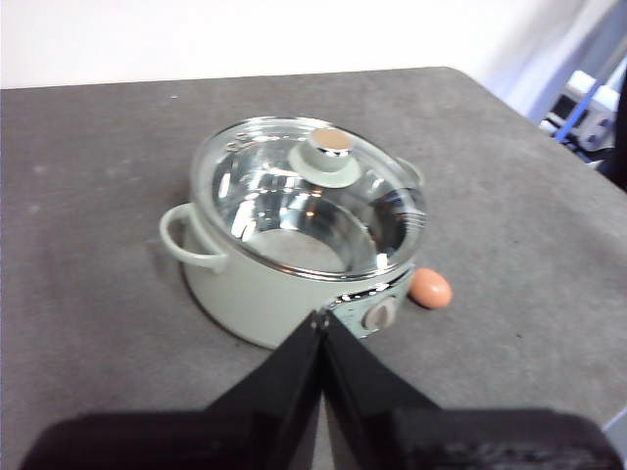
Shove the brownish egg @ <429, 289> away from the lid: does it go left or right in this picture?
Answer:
right
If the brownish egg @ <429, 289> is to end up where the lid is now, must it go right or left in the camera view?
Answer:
left
